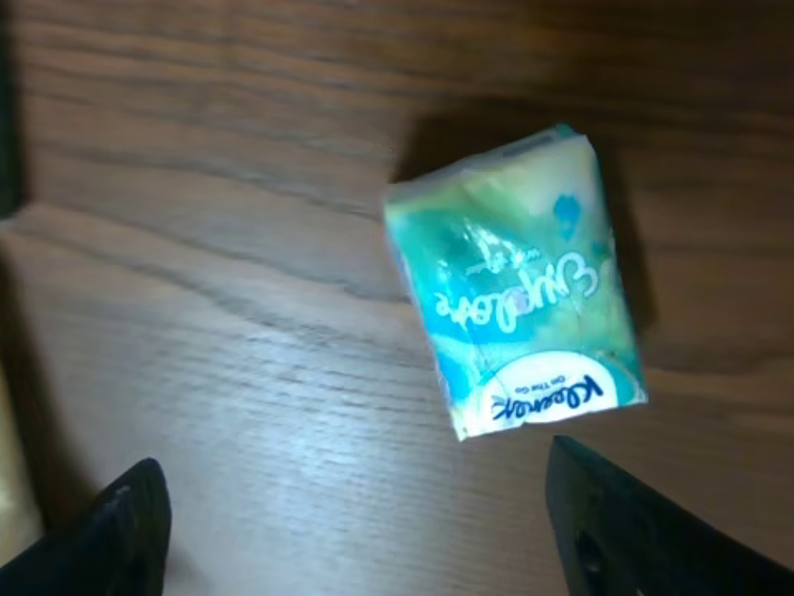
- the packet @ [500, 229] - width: 2.0 in
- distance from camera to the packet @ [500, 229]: 5.1 in
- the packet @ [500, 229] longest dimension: 2.9 in
